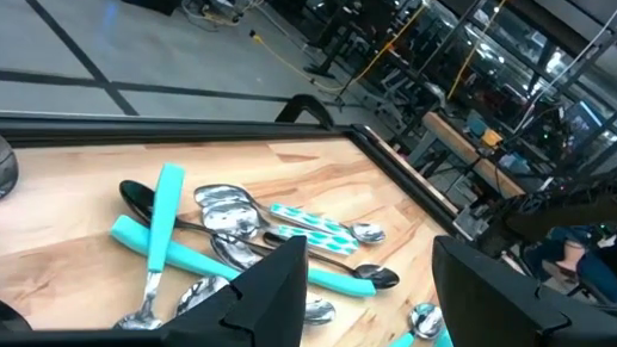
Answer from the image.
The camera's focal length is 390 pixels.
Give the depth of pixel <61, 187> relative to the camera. Looks like 0.30 metres.
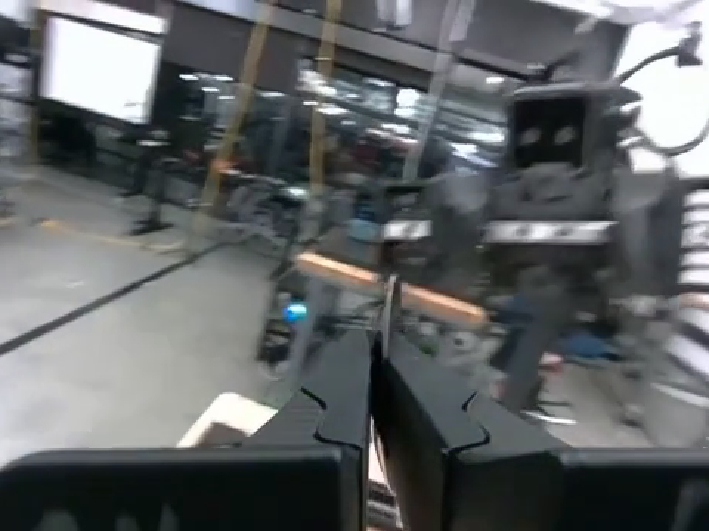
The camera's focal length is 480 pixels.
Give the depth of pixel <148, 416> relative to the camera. Looks like 1.98 metres.
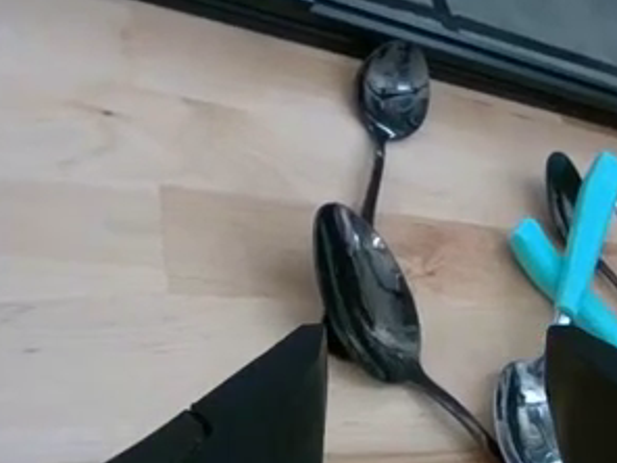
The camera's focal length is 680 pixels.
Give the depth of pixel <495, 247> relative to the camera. Looks like 0.31 metres.
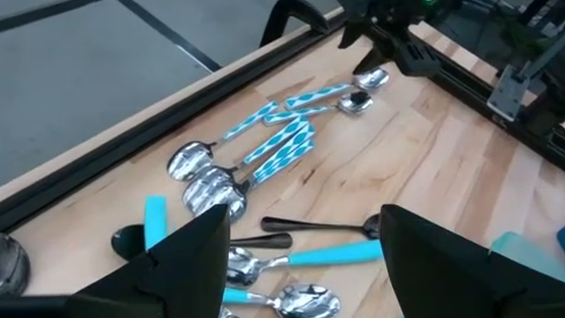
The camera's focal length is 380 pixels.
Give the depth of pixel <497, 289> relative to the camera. Looks like 0.06 metres.
